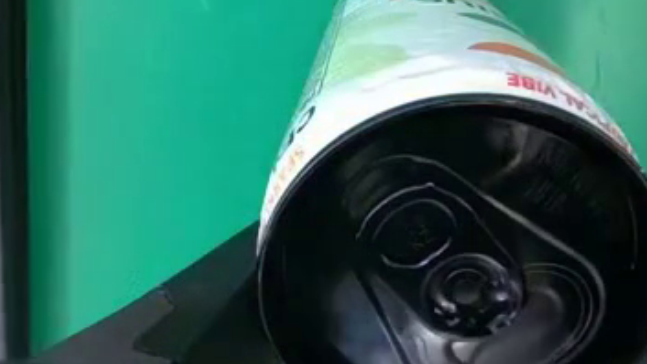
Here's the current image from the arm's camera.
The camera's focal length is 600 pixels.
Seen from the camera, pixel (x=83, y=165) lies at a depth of 0.27 metres.
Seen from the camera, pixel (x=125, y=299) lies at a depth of 0.30 metres.
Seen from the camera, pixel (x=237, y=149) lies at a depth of 0.26 metres.
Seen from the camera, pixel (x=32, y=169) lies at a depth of 0.28 metres.
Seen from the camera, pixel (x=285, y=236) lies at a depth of 0.08 metres.
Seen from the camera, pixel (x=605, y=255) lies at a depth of 0.08 metres.
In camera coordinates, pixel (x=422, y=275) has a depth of 0.08 metres.
